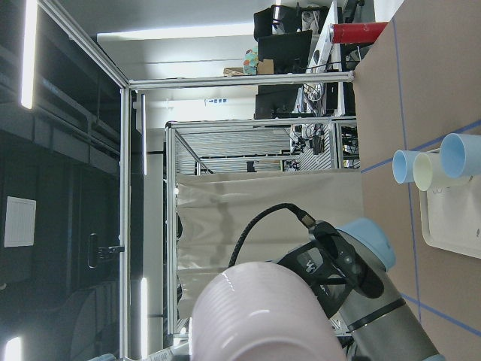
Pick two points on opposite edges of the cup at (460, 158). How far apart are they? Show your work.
Actual size ≈ 6.8 cm
Edges: (460, 134), (460, 176)
Size in pixels = 176 - 134 = 42 px
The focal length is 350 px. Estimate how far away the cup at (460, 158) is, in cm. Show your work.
Distance = focal length × actual size / size in pixels = 350 × 6.8 / 42 = 56.7 cm
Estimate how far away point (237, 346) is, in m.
0.205
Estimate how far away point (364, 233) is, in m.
0.466
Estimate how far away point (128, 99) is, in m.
1.379
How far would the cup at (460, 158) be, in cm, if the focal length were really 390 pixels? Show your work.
Distance = focal length × actual size / size in pixels = 390 × 6.8 / 42 = 63.1 cm
